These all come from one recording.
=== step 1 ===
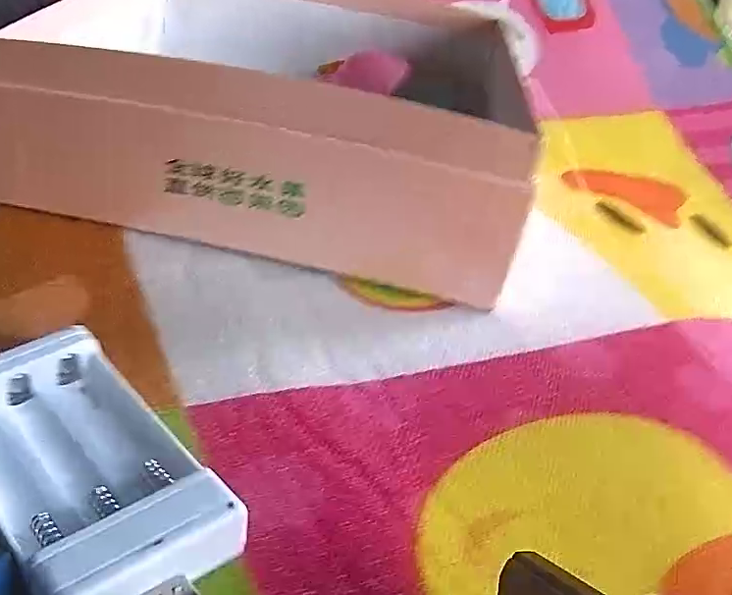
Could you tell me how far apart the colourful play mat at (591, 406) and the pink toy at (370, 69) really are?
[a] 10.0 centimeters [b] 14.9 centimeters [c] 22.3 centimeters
[c]
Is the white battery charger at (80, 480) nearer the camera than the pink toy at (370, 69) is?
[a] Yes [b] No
[a]
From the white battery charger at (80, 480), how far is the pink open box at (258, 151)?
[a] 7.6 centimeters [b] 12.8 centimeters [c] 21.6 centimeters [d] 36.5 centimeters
[b]
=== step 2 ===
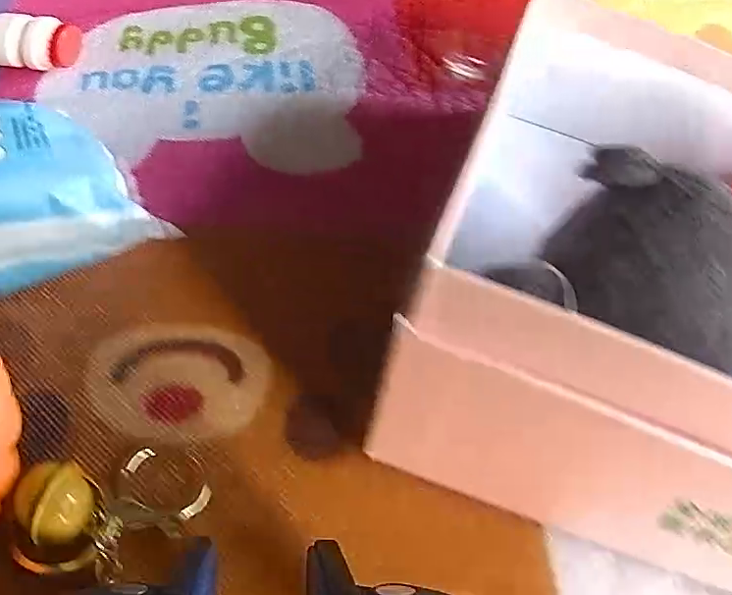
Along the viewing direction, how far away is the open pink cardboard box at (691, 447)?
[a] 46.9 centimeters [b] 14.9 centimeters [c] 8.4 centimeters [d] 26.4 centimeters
[b]
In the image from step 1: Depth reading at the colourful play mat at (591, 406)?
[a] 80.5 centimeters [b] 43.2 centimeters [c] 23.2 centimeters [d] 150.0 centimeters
[c]
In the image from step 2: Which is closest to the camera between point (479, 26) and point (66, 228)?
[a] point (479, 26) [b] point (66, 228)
[b]
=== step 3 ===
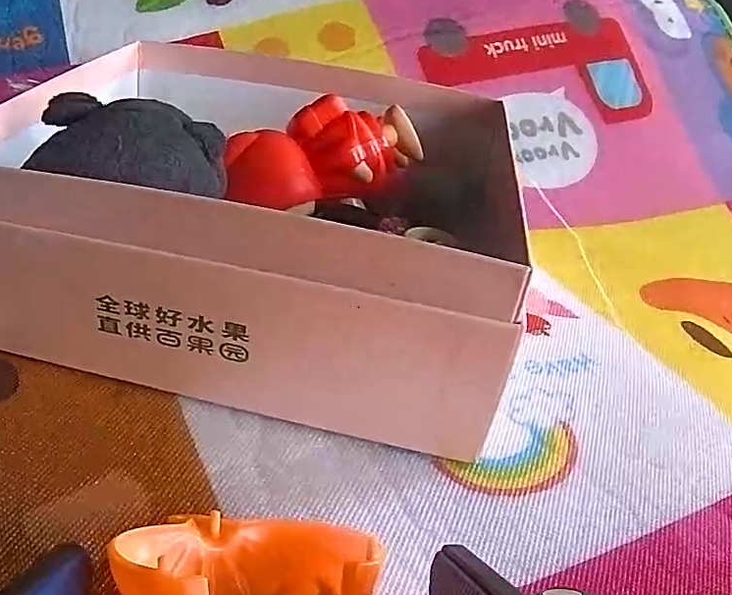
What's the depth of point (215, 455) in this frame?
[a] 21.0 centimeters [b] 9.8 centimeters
[a]
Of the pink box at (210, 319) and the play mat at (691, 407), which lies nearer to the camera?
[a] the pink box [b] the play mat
[a]
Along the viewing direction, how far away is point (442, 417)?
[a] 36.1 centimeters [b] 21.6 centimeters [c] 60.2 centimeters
[b]
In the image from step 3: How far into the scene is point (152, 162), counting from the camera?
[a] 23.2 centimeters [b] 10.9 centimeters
[a]
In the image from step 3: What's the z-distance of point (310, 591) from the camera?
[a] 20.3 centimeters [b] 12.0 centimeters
[b]
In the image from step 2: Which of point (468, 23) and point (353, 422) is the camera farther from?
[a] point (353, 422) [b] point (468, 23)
[b]
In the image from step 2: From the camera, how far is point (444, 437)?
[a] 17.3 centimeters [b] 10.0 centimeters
[a]
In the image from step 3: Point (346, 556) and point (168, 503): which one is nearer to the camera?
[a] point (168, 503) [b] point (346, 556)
[b]
